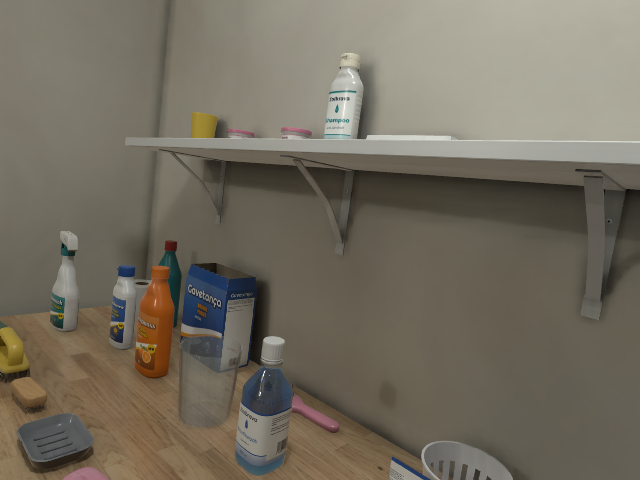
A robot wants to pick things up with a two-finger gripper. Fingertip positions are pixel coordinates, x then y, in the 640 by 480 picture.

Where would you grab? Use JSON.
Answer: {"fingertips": [[5, 406], [48, 394]]}

